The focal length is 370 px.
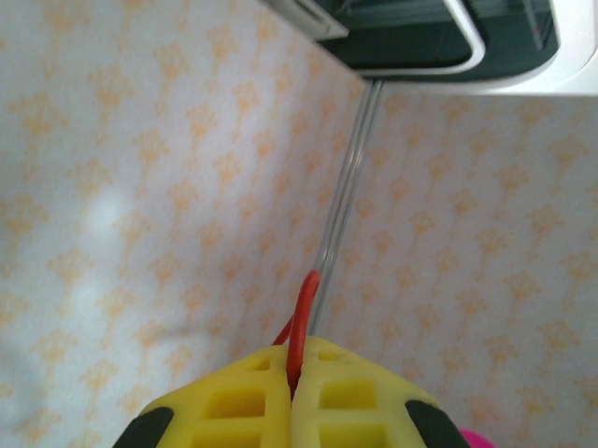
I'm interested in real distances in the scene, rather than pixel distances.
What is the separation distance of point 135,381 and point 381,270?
1.776 feet

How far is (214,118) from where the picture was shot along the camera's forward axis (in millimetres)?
601

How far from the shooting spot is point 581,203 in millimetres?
610

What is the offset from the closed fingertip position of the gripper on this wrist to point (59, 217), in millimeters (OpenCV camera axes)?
(-308, -45, 382)

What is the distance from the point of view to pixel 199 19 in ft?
1.760

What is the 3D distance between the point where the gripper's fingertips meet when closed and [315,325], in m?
0.866

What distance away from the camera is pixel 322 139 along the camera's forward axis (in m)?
0.807

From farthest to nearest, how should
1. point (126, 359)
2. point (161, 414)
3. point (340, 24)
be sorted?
point (340, 24) > point (126, 359) > point (161, 414)

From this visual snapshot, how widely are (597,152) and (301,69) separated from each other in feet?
1.738

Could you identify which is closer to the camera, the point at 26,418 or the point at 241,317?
the point at 26,418

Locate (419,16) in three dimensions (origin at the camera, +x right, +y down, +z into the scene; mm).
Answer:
(1050, -1759, 3069)

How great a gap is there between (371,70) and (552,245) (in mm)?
3291

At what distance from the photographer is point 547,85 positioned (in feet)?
9.545

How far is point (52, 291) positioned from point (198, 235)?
9.06 inches

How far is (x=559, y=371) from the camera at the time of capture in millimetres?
615

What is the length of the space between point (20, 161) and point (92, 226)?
11.9cm

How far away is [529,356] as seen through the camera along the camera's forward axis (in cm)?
64.4

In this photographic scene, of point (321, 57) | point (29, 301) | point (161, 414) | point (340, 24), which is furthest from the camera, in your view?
point (340, 24)

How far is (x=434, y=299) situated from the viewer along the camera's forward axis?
2.482ft

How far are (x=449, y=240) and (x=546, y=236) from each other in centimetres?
16.5

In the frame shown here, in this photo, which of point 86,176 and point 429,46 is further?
point 429,46

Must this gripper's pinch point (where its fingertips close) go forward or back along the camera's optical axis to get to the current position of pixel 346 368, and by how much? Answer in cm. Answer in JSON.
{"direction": "back", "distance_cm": 1.9}

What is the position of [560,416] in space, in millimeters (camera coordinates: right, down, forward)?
(444, 321, 609)

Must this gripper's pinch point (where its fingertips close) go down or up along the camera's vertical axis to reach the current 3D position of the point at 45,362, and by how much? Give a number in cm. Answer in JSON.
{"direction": "down", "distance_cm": 15.9}

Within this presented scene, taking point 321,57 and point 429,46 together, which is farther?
point 429,46

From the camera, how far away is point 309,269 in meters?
0.902

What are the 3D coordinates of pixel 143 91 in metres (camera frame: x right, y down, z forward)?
(-0.210, -0.186, 0.509)
